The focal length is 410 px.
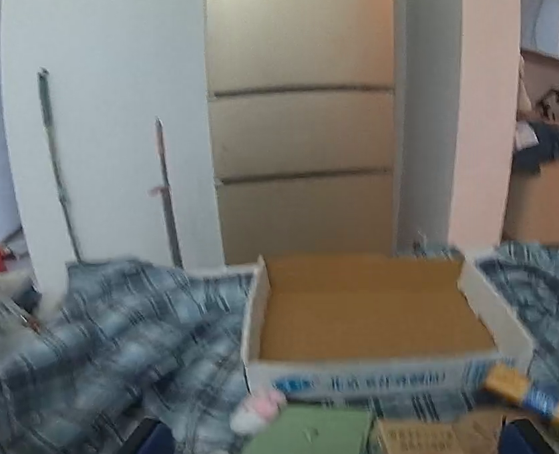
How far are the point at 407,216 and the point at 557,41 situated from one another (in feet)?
4.08

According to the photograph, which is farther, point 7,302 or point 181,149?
point 181,149

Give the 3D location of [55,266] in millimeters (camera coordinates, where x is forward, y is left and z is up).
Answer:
(1696, 1039, -132)

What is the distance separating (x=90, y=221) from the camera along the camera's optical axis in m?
1.66

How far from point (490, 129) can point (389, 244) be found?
550 mm

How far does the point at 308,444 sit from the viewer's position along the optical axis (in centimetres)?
22.0

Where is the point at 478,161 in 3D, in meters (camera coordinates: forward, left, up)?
(1.300, -0.676, 0.250)

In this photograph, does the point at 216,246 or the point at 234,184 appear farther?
the point at 216,246

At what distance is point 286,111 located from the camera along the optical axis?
3.665ft

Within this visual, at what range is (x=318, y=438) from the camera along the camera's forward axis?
22.6 centimetres

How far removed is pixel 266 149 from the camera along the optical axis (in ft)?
3.77

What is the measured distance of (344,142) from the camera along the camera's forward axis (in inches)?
45.68

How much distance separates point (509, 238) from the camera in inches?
58.78

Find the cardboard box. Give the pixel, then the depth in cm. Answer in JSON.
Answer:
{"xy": [370, 316], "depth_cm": 41.4}

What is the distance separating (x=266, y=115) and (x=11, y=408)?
98.7cm

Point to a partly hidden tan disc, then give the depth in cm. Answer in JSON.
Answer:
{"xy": [481, 442], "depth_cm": 22.6}

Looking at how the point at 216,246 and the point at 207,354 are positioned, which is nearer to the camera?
the point at 207,354

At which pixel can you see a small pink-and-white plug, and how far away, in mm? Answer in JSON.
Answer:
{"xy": [257, 412], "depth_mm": 264}

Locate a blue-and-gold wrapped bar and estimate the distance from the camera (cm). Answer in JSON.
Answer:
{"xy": [537, 399], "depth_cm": 21.9}

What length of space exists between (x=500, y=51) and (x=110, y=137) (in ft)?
4.85

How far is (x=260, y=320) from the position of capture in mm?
392

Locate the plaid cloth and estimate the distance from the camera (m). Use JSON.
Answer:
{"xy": [3, 382], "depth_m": 0.252}
